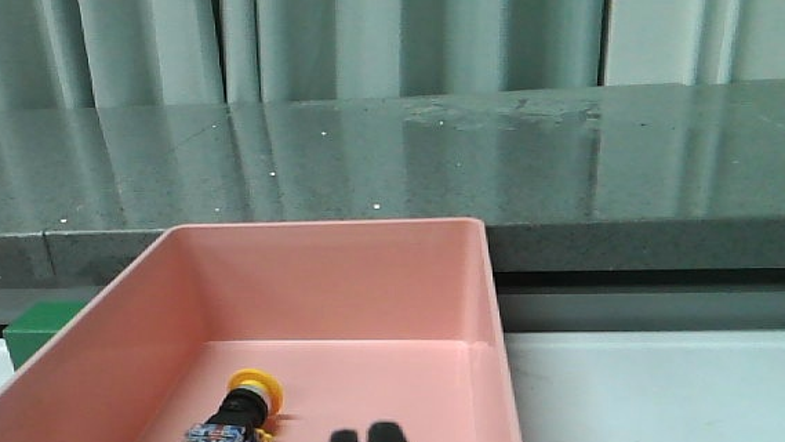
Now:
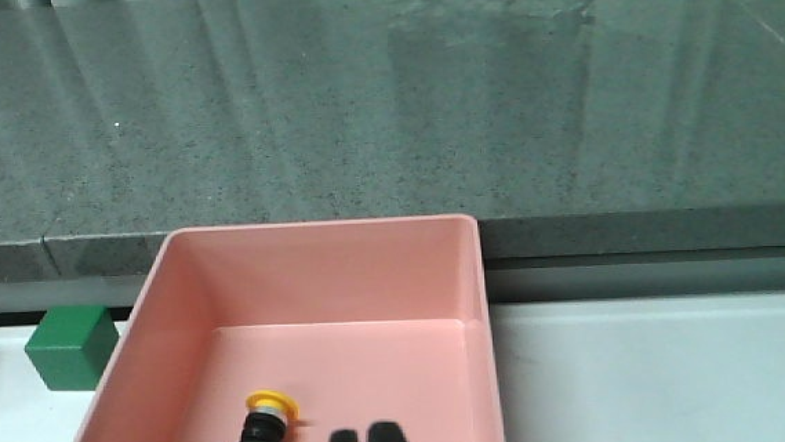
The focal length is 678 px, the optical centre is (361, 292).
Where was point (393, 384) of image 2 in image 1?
[390, 389]
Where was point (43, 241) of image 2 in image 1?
[44, 234]
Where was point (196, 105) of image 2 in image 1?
[215, 159]
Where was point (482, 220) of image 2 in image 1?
[489, 226]
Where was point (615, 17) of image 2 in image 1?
[619, 114]
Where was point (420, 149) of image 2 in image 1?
[428, 184]
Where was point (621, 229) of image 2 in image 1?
[633, 242]
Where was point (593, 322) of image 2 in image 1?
[608, 347]
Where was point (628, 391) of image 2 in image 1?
[649, 403]
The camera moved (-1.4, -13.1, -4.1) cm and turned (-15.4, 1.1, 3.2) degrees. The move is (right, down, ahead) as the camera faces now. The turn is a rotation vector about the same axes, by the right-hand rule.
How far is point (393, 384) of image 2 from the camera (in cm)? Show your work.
Same point in image 1: (390, 389)
Lens distortion: small
Without the rotation = (390, 389) rotated by (15.4, -1.1, -3.2) degrees = (377, 204)
Parallax in y = 204 - 384 = -180 px
Pixels from centre = 204 - 292 = -88 px
Depth = (focal length · move down - pixels from centre · move ahead) / parallax = (678 · (-13.1) - (-88) · (-4.1)) / (-180) = (-8881.8 - 360.8) / (-180) = -9242.6 / (-180) = 51.3 cm
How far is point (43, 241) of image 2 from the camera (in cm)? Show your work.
Same point in image 1: (44, 234)
Lens distortion: small
Without the rotation = (44, 234) rotated by (15.4, -1.1, -3.2) degrees = (0, 60)
Parallax in y = 60 - 241 = -181 px
Pixels from centre = 60 - 292 = -232 px
Depth = (focal length · move down - pixels from centre · move ahead) / parallax = (678 · (-13.1) - (-232) · (-4.1)) / (-181) = (-8881.8 - 951.2) / (-181) = -9833 / (-181) = 54.3 cm
